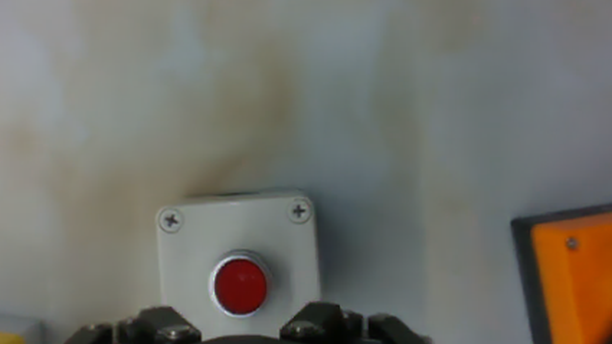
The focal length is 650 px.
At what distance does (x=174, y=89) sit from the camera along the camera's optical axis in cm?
37.9

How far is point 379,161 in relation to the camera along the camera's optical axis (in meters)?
0.388

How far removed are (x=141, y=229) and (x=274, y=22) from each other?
146 millimetres

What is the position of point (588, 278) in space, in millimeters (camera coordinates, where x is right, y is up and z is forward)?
(135, -51, 331)

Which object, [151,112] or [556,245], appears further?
[151,112]

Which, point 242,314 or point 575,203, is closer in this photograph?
point 242,314

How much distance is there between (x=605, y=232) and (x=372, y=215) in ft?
0.393

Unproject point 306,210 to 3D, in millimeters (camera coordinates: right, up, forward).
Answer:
(0, -18, 304)

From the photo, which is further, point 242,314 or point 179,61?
point 179,61

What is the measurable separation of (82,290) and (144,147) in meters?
0.091

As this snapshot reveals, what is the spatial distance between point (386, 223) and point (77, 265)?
18.3 cm

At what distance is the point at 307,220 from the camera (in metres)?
0.304

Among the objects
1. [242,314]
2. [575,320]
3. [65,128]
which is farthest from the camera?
[65,128]

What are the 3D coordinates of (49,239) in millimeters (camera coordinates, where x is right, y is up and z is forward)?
(-150, -40, 375)

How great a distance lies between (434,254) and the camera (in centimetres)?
39.1

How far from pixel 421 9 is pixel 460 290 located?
0.545 ft

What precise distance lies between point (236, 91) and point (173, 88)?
1.49 inches

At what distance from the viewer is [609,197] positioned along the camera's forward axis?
0.399 metres

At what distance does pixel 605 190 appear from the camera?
398mm

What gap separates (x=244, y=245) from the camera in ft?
0.988

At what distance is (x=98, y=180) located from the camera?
377 millimetres

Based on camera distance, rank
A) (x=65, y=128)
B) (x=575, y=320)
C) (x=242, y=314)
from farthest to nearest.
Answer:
(x=65, y=128)
(x=575, y=320)
(x=242, y=314)

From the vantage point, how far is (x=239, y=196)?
0.324m
